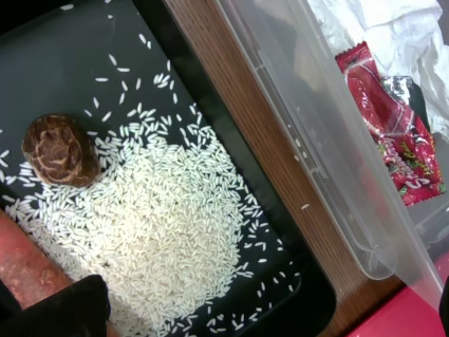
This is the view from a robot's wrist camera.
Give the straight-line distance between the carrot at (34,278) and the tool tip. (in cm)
The distance from the fingertips to the carrot at (34,278) is 17.1 centimeters.
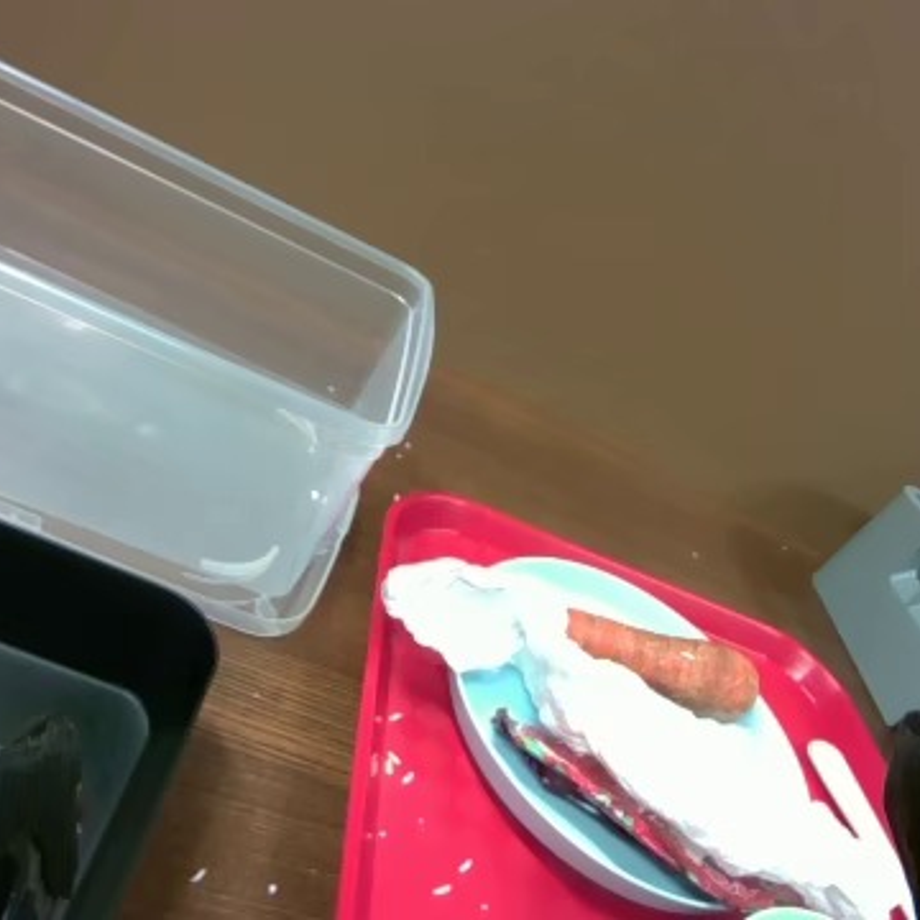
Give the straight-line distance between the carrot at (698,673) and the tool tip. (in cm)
The distance from the fingertips to the carrot at (698,673) is 32.5 centimeters.
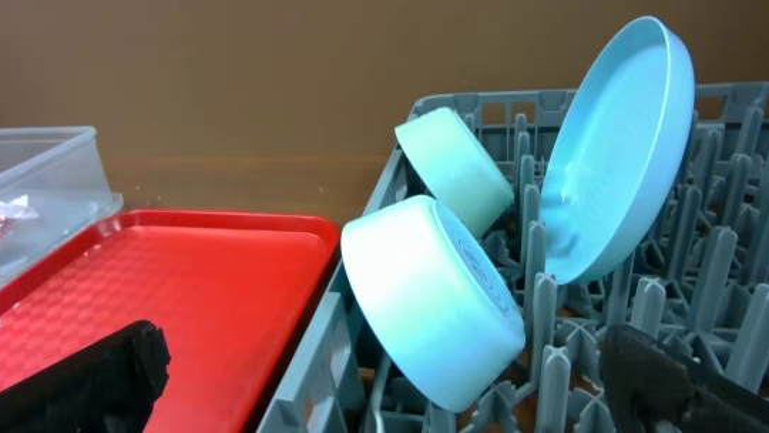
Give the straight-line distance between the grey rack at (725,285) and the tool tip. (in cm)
The distance from the fingertips to the grey rack at (725,285) is 31.2 centimeters.
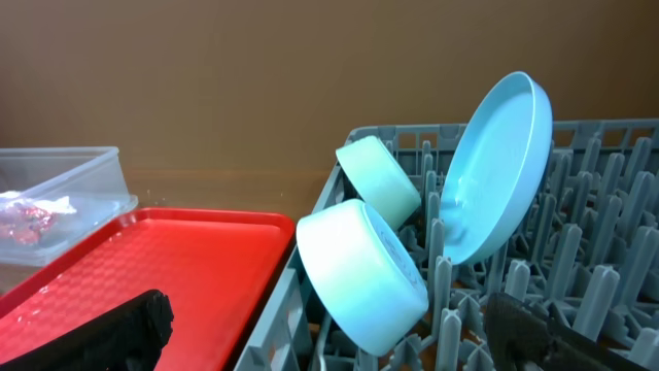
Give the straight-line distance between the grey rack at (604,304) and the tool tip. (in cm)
The distance from the fingertips to the grey rack at (604,304) is 24.2 centimeters.
